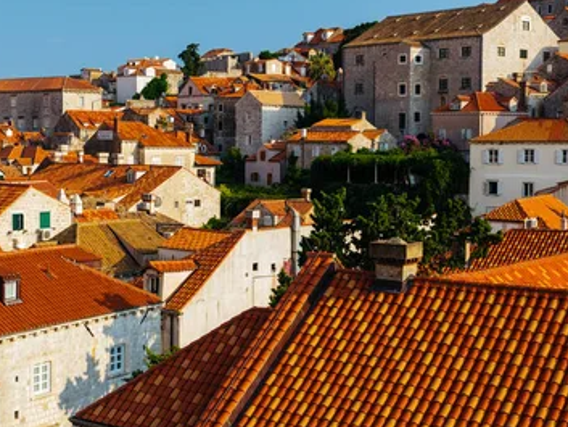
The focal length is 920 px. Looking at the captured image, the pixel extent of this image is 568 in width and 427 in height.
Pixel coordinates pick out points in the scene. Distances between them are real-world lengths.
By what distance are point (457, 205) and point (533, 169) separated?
3831 centimetres

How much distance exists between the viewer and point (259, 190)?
77.0 m

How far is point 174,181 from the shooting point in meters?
57.9

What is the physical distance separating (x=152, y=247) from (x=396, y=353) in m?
28.0

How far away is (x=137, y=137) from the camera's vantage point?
255 ft

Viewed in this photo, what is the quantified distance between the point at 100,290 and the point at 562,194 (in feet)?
96.9

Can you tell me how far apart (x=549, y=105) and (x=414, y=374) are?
6594 cm

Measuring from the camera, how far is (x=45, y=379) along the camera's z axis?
25.4 m

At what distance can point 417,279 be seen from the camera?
1314cm

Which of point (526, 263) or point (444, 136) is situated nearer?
point (526, 263)

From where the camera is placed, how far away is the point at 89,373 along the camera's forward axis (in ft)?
87.8

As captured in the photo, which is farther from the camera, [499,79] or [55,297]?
[499,79]

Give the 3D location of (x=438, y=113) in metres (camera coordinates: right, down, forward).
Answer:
(12.71, -8.24, 76.50)

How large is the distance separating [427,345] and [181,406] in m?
4.05

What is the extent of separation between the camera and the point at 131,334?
27.8 meters

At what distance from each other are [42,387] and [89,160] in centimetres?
5336

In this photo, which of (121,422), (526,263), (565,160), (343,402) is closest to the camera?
(343,402)

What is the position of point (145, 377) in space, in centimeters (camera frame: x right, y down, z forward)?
(-222, 263, 1479)

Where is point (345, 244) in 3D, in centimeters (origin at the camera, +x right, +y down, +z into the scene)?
(161, 80, 2450)

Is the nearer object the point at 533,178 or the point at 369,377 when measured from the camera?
the point at 369,377

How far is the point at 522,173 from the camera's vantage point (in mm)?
62149

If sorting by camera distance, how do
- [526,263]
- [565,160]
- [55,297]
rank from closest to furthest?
[526,263]
[55,297]
[565,160]

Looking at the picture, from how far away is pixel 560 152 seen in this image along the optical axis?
60634 millimetres
